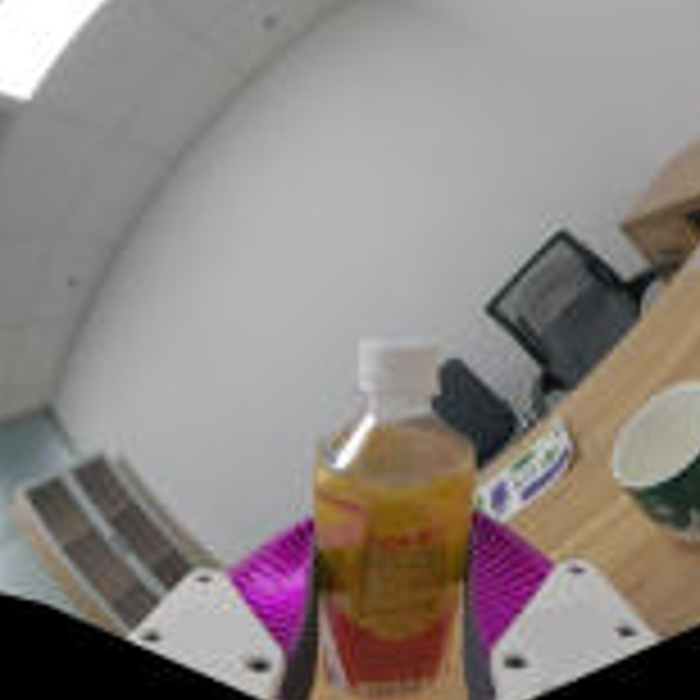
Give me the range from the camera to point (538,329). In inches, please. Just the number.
43.4
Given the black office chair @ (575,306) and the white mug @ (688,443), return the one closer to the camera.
white mug
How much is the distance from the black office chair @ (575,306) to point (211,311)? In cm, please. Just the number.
156.9
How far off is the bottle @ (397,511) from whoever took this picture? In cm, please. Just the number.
9.6
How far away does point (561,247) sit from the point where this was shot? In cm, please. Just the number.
123.7
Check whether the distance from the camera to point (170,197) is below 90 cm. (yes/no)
No
